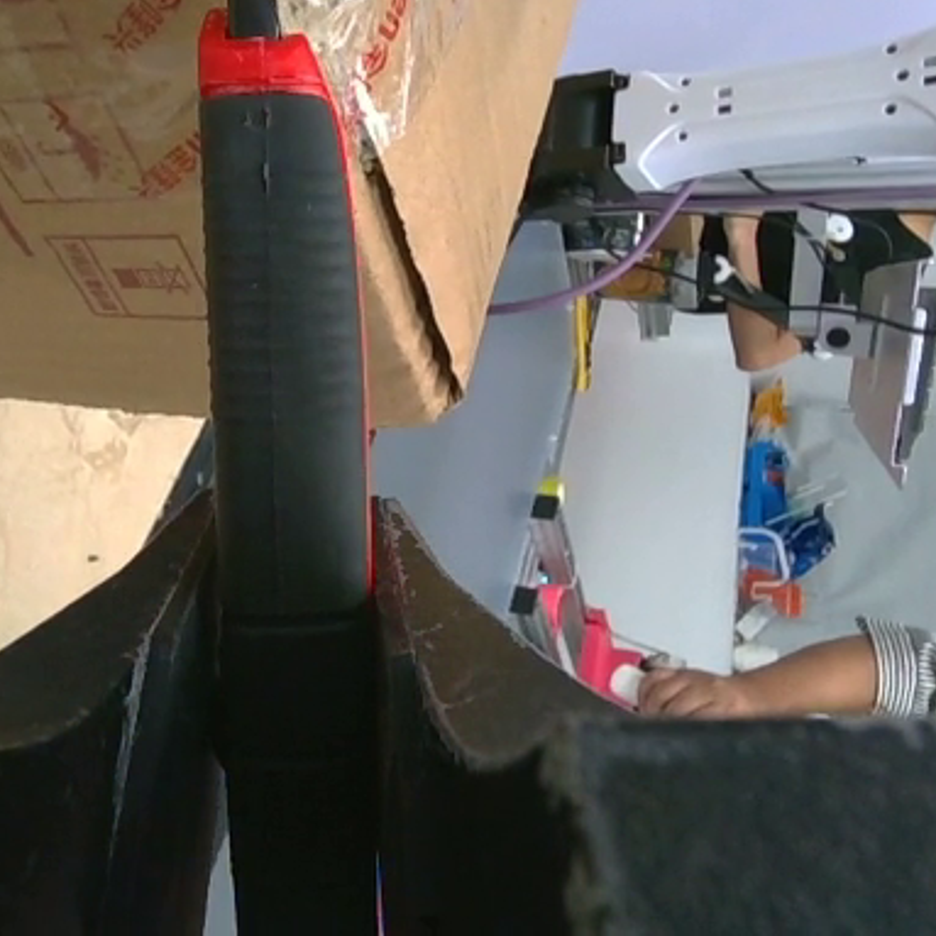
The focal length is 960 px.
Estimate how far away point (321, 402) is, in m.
0.111
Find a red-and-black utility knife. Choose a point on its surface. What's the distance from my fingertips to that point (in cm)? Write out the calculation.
Where the fingertips would meet: at (300, 515), depth ≈ 14.8 cm
Red-and-black utility knife: at (284, 323), depth ≈ 11.1 cm
Ahead = object depth − fingertip depth = 11.1 − 14.8 = -3.7 cm
Right of the fingertips ≈ 0.0 cm
Down from the fingertips ≈ -2.8 cm
Total distance = √(ahead² + right² + down²) = √((-3.7)² + 0.0² + (-2.8)²) = 4.6 cm
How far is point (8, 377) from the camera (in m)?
0.229
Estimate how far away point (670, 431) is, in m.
2.981
